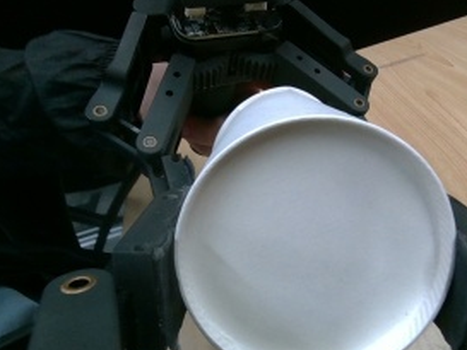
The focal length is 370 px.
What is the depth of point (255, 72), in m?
0.18
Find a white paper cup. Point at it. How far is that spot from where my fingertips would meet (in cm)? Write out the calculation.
Where the fingertips would meet: pixel (298, 214), depth ≈ 11.2 cm
White paper cup: pixel (317, 231), depth ≈ 7.6 cm
Ahead = object depth - fingertip depth = 7.6 - 11.2 = -3.6 cm
Right of the fingertips ≈ 0.1 cm
Down from the fingertips ≈ 0.1 cm
Total distance = sqrt(ahead^2 + right^2 + down^2) = sqrt((-3.6)^2 + 0.1^2 + 0.1^2) = 3.6 cm
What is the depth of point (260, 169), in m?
0.07
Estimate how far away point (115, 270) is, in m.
0.07
